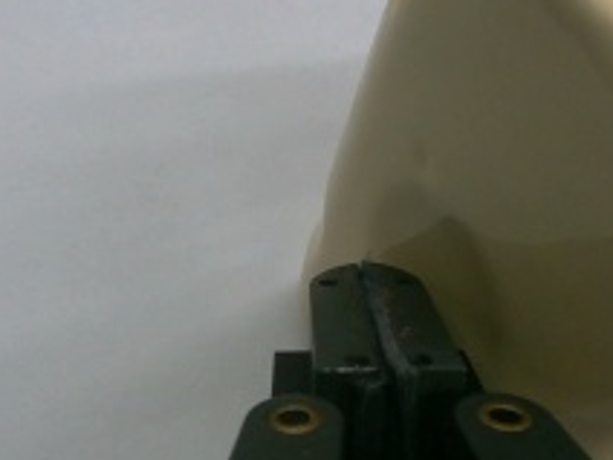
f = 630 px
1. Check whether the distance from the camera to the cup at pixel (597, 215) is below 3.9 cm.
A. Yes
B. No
B.
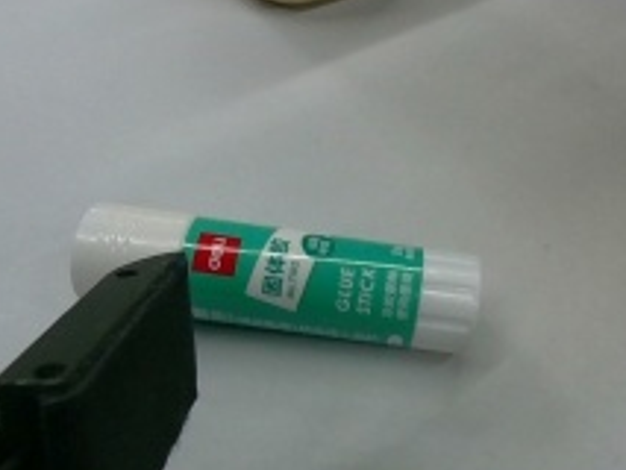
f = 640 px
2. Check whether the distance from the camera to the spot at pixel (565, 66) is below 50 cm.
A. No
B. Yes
B.
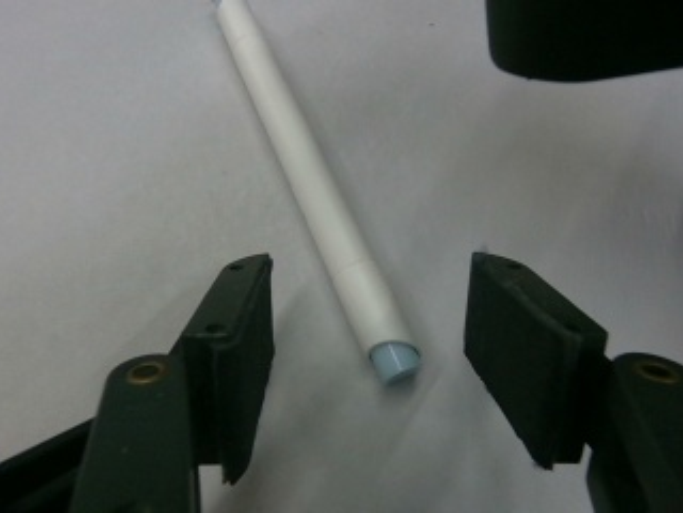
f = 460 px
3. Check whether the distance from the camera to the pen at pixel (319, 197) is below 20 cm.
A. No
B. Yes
B.
